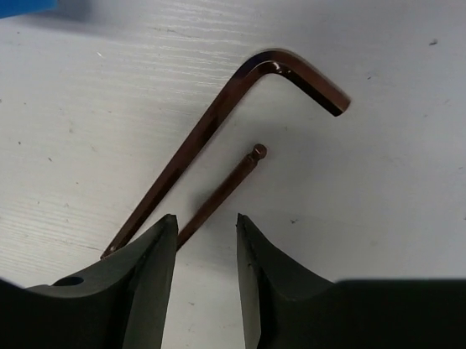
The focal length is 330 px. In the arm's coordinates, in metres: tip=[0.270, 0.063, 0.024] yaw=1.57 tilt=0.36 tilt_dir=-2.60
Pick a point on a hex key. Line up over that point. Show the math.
Hex key: at (282, 63)
Where the gripper would land: (214, 201)
Offset right in the picture: about 0.026 m
Offset up in the picture: about 0.067 m
Picture right, in the arm's axes = (cos(yaw), sin(yaw)) = (cos(1.57), sin(1.57)) = (0.001, 1.000)
Picture up, in the arm's axes = (-sin(yaw), cos(yaw)) = (-1.000, 0.001)
Move = offset right * picture right + offset up * picture up = 0.026 * (0.001, 1.000) + 0.067 * (-1.000, 0.001) = (-0.067, 0.026) m
New position = tip + move = (0.270, 0.063) + (-0.067, 0.026) = (0.203, 0.089) m
Length of the move = sqrt((-0.067)^2 + 0.026^2) = 0.072 m
Lined up before the move (within 0.02 m)? 0.072 >= 0.02, so no
